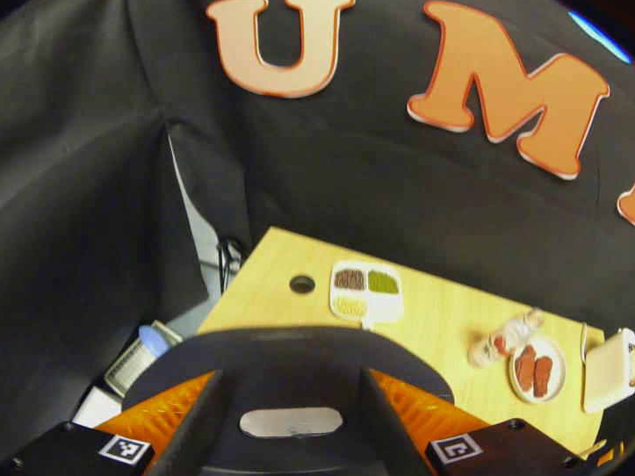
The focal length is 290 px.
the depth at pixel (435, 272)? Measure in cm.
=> 66.6 cm
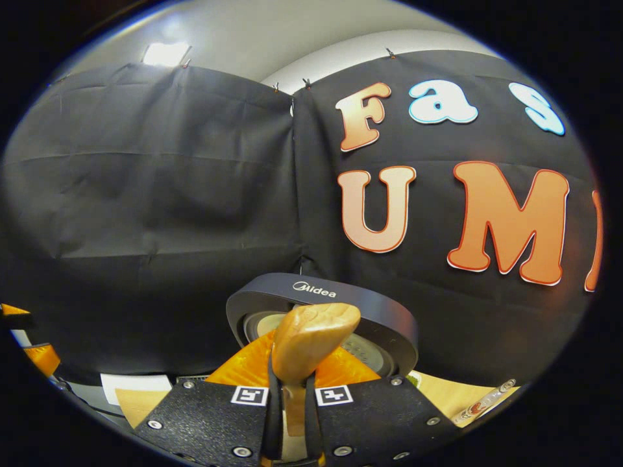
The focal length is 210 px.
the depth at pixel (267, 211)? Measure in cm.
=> 99.0 cm
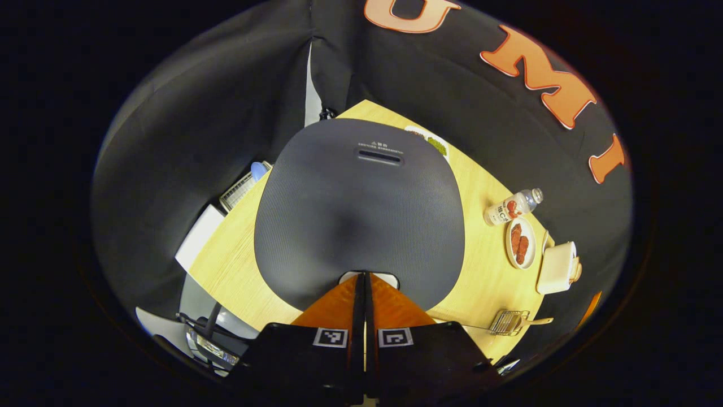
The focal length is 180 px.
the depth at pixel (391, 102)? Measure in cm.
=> 57.1 cm
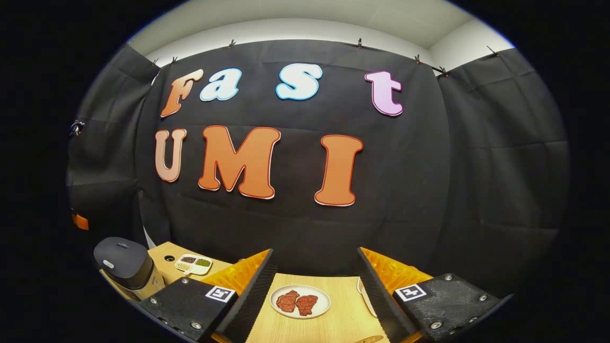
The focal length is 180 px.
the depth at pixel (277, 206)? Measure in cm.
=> 68.7 cm
